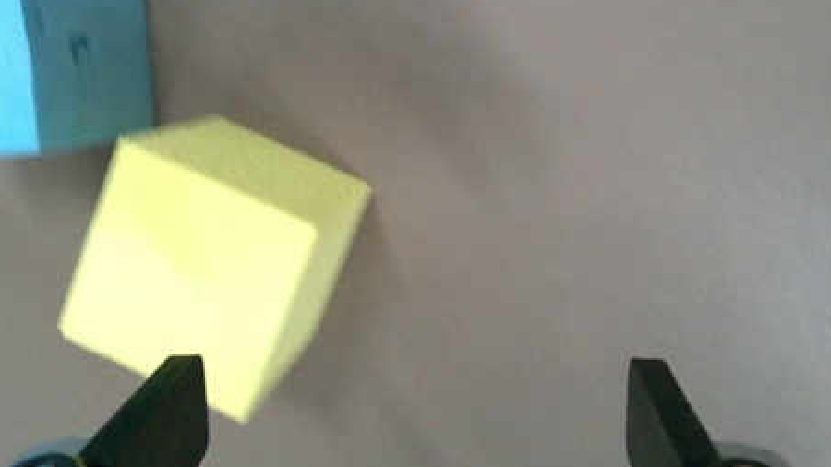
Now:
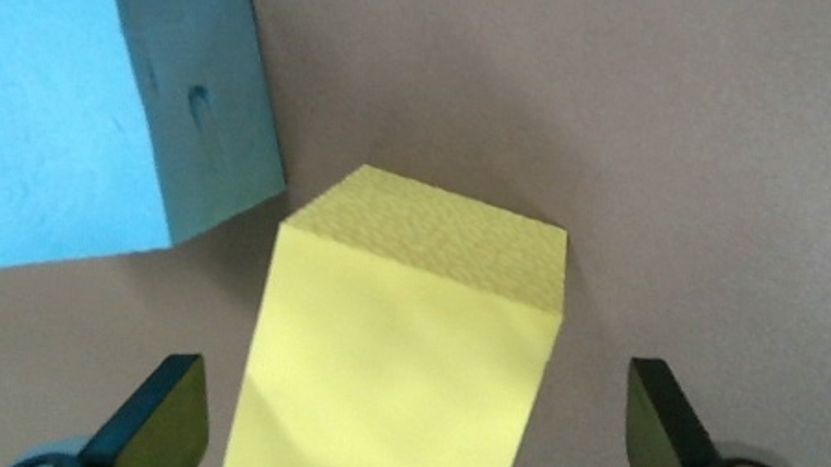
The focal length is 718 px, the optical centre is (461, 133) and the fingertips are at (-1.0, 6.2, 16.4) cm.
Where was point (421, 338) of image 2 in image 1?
[218, 237]
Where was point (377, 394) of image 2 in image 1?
[180, 277]
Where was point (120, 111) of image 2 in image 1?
[10, 46]
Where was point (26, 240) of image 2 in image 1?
out of view
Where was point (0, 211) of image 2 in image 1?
out of view
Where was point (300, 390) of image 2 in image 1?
[121, 269]
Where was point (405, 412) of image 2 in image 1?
[200, 295]
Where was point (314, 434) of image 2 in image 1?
[128, 305]
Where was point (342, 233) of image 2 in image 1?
[168, 154]
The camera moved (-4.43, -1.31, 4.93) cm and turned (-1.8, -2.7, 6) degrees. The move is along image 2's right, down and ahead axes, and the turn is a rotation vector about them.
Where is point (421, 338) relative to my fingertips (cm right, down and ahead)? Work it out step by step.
In image 1: (218, 237)
Lens distortion: small
Corrected for the turn = (218, 237) rotated by (1.8, 2.7, -6) degrees = (267, 235)
Disparity in x = 267 - 421 = -154 px
Pixels from centre = 267 - 461 = -194 px
Depth = (focal length * move right - pixels from centre * move ahead) / disparity = (718 * (-4.43) - (-194) * 4.93) / (-154) = (-3180.74 - (-956.42)) / (-154) = -2224.32 / (-154) = 14.4 cm
Right of the camera = (x - centre x) * depth / focal length = (421 - 461) * 14.4 / 718 = -0.8 cm
Down from the camera = (y - centre y) * depth / focal length = (338 - 133) * 14.4 / 718 = 4.1 cm
From the fingertips = (right, down, depth) - fingertips = (-0.8, 4.1, 14.4) - (-1.0, 6.2, 16.4) = (0.2, -2.1, -2.0) cm
Between the fingers? no
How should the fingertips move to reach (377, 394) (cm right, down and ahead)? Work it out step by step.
In image 1: (180, 277)
Lens distortion: small
Corrected for the turn = (180, 277) rotated by (1.8, 2.7, -6) degrees = (235, 278)
Disparity in x = 235 - 377 = -142 px
Pixels from centre = 235 - 461 = -226 px
Depth = (focal length * move right - pixels from centre * move ahead) / disparity = (718 * (-4.43) - (-226) * 4.93) / (-142) = (-3180.74 - (-1114.18)) / (-142) = -2066.56 / (-142) = 14.6 cm
Right of the camera = (x - centre x) * depth / focal length = (377 - 461) * 14.6 / 718 = -1.7 cm
Down from the camera = (y - centre y) * depth / focal length = (394 - 133) * 14.6 / 718 = 5.3 cm
From the fingertips = (right, down, depth) - fingertips = (-1.7, 5.3, 14.6) - (-1.0, 6.2, 16.4) = (-0.7, -0.9, -1.8) cm
Between the fingers? maybe
